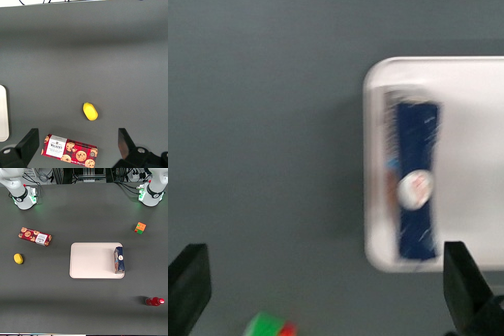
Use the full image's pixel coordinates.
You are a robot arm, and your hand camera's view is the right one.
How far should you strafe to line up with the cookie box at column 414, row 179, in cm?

7.5 to the right

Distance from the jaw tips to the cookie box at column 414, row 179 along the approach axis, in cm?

22.8

